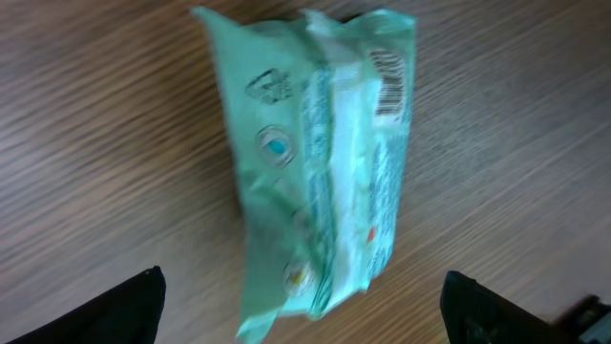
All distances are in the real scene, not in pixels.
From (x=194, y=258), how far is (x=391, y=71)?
4.49 inches

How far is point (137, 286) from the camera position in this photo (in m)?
0.08

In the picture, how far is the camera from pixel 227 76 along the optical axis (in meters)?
0.10

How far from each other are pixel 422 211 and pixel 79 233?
0.17m

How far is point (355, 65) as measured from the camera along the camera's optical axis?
9.8cm

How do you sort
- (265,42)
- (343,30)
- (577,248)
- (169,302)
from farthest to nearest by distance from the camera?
(577,248)
(169,302)
(343,30)
(265,42)

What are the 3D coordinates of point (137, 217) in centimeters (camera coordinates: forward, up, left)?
(12.4, -1.9, 6.6)

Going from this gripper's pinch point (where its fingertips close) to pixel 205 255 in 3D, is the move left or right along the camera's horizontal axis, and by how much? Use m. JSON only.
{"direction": "left", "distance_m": 0.044}

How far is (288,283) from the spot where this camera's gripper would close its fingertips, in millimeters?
18

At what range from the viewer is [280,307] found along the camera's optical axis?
111 millimetres

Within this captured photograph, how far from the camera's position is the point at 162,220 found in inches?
5.04

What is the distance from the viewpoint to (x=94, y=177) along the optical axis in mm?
113

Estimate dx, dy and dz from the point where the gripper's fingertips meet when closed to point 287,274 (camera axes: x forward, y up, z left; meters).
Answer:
(0.017, -0.002, 0.005)

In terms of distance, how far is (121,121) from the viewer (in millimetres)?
110

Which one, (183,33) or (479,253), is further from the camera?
(479,253)

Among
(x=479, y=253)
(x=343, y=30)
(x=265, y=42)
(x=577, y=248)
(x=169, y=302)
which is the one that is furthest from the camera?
(x=577, y=248)

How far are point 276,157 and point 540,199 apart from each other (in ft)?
0.73

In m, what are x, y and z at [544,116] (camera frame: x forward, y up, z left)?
(0.192, 0.034, -0.152)

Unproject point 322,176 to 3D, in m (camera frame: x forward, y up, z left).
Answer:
(0.103, -0.002, -0.006)

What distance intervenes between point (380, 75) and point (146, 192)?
99 mm

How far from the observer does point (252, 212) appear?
12.1 centimetres

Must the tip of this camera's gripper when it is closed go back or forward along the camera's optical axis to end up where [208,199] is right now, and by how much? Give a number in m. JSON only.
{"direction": "forward", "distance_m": 0.037}

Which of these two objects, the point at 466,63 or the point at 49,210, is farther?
the point at 466,63

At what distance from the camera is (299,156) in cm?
10.0

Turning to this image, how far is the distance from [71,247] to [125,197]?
2.9 centimetres
